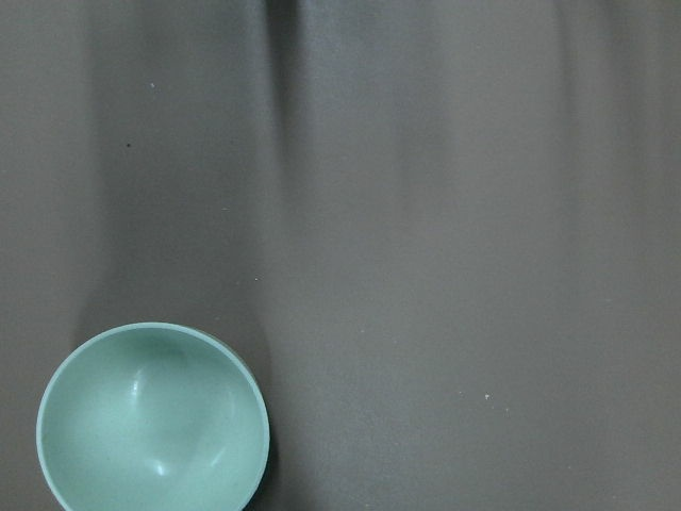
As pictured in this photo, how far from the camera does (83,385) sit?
0.990 ft

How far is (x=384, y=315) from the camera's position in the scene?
34.2 cm

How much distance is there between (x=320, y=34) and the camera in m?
0.33

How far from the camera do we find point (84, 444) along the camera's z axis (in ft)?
1.01

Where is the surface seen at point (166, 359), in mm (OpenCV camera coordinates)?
(-117, 70, 328)

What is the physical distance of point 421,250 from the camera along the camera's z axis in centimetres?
34.1

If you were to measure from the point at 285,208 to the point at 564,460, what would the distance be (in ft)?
0.87

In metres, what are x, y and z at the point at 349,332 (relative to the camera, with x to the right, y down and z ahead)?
(0.005, 0.055, 0.341)

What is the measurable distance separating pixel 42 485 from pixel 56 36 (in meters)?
0.31

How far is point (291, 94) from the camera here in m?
0.34

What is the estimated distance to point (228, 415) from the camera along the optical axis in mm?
331

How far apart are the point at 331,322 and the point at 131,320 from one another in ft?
0.45

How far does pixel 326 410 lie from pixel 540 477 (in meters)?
0.16

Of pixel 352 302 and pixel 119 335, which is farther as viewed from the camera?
pixel 352 302

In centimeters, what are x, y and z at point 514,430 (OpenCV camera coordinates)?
(12.2, 12.5, 34.7)

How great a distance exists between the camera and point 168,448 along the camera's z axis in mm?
332

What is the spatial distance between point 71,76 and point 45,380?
20.8 centimetres

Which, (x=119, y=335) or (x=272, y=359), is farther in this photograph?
(x=272, y=359)

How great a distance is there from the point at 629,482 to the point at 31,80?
501 millimetres

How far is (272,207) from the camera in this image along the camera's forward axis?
33.7 cm

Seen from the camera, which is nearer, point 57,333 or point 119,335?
point 119,335
